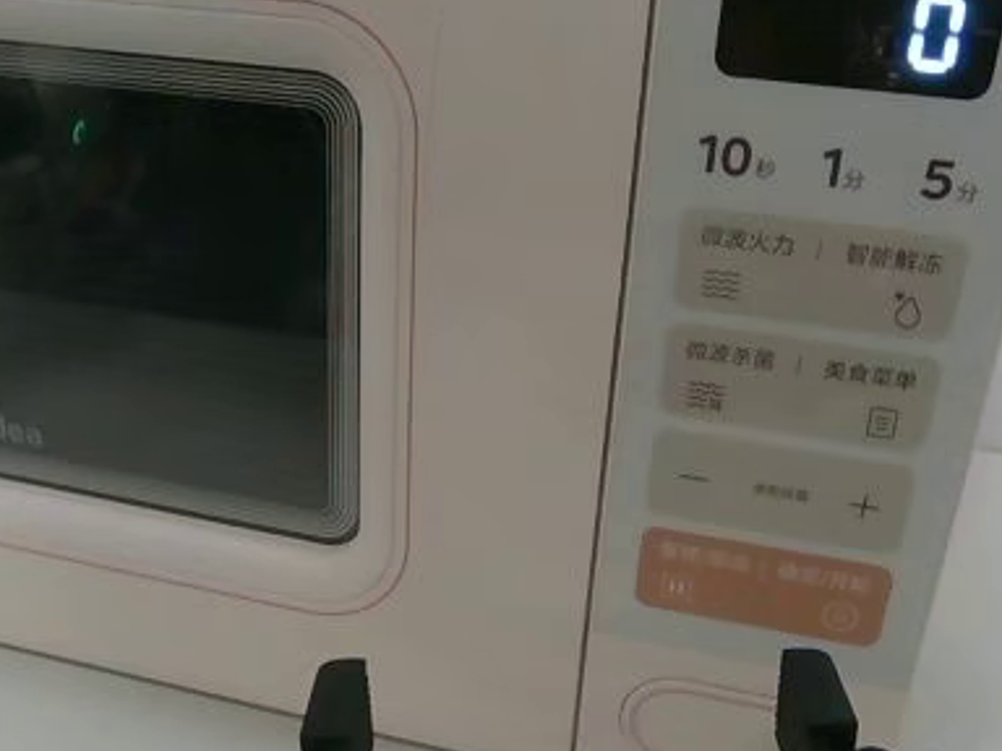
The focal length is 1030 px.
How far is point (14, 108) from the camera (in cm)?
25.6
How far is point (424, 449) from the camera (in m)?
0.259
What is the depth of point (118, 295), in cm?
27.2
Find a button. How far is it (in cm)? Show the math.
Position in the image: (878, 280)
Opposite edges: (679, 252), (958, 292)
Apparent size = √((958 − 679)² + (292 − 252)²) = 282 px
True size ≈ 5.8 cm
Depth = focal length × true size / apparent size = 1030 × 5.8 / 282 = 21.2 cm
